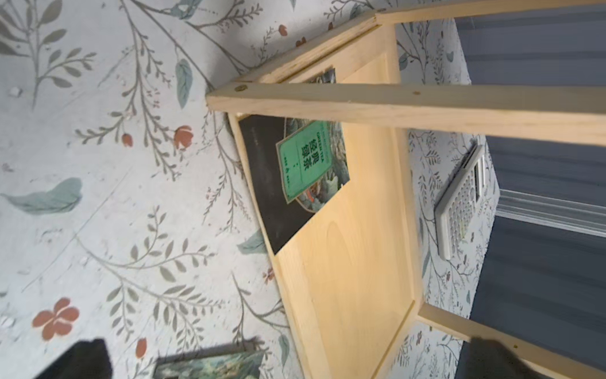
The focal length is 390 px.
[request] Tell me if pixel <437, 298> is nearer to the camera than 0.86 metres. Return a boolean.
[reply] True
[request] how far is pixel <206, 312> from pixel <437, 298> in real life
Roughly is fine.
[reply] About 0.41 metres
[request] For this photo, is pixel <260, 343> or pixel <178, 105> closer to the camera?
[reply] Pixel <178, 105>
[request] Can you measure pixel <429, 337> to pixel <423, 61>? Roughly is fine.
[reply] About 0.35 metres
[request] How far into the scene is pixel <206, 312>, counting from the camera? Roughly is fine.
[reply] About 0.24 metres
[request] Depth reading at pixel <429, 337>? Roughly is fine.
[reply] About 0.56 metres
[request] Straight-line distance, pixel <260, 343> to pixel <178, 105>? Roughly is fine.
[reply] About 0.17 metres
[request] how far away is pixel <281, 147> from the camera in this shot
Roughly is fine.
[reply] About 0.22 metres
